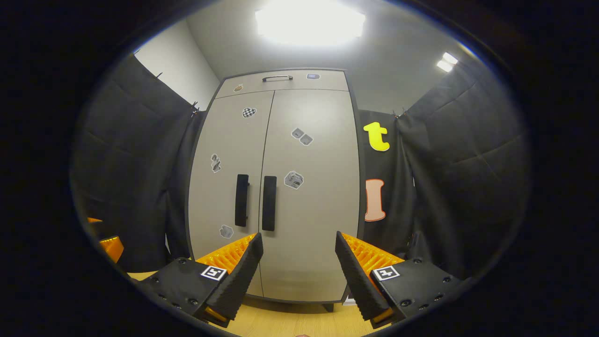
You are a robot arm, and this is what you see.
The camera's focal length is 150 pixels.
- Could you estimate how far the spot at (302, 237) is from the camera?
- Approx. 34.6 centimeters
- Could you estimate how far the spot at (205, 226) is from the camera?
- Approx. 36.3 centimeters
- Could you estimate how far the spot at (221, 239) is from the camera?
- Approx. 35.3 centimeters
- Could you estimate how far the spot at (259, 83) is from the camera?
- Approx. 47.6 centimeters
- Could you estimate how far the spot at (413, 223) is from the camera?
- Approx. 73.3 centimeters
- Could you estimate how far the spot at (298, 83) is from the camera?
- Approx. 46.0 centimeters
